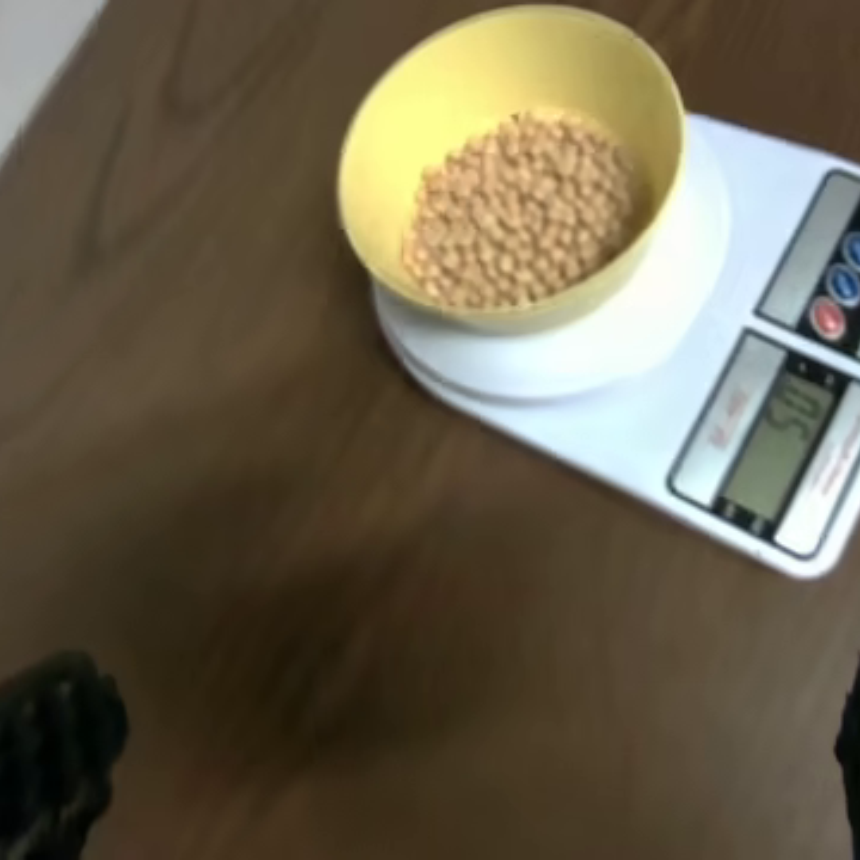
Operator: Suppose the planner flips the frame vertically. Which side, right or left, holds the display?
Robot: right
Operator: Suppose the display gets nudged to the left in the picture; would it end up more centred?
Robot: yes
